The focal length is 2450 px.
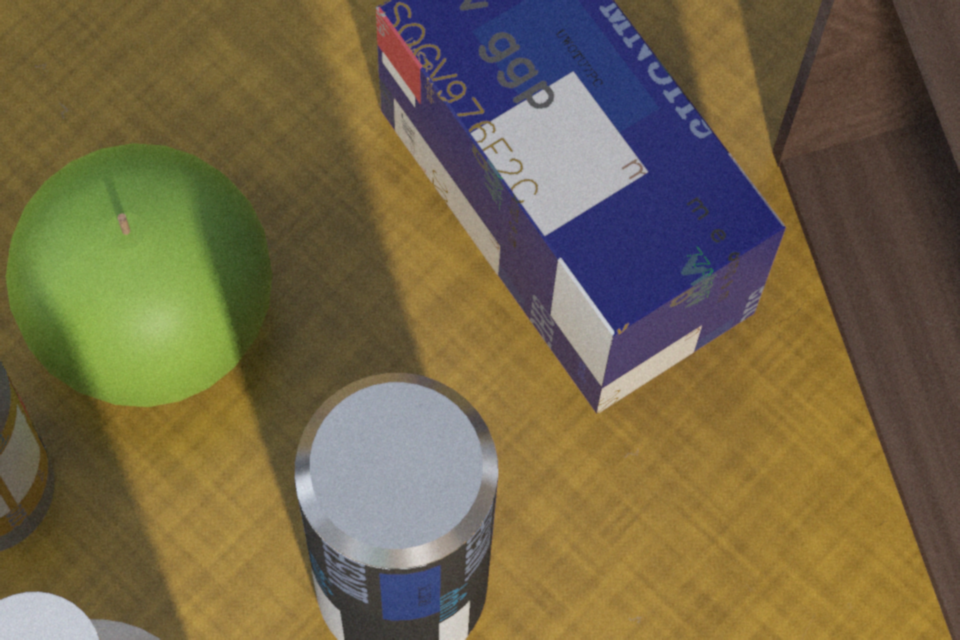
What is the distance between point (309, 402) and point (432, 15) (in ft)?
0.429

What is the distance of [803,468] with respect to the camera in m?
0.777

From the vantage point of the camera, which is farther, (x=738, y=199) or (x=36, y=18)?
(x=36, y=18)

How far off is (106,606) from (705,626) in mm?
185

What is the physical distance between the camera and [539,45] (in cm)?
74.0

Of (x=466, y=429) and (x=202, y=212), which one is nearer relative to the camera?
(x=466, y=429)

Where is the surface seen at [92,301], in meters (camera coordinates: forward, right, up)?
(0.718, -0.113, 0.005)

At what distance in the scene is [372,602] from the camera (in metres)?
0.671

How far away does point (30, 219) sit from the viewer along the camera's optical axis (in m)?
0.734

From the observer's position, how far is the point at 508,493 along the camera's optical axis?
77.3cm

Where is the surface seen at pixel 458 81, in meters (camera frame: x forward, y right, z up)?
(0.736, -0.006, 0.072)

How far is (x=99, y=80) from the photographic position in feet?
2.684

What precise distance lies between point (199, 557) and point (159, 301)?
0.092 metres

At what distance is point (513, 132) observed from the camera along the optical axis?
0.731m

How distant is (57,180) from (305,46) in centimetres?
12.0

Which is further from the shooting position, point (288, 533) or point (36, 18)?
point (36, 18)

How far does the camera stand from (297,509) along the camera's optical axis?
0.770 m

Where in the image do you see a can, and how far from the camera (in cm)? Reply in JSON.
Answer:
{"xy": [398, 509], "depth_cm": 63.2}
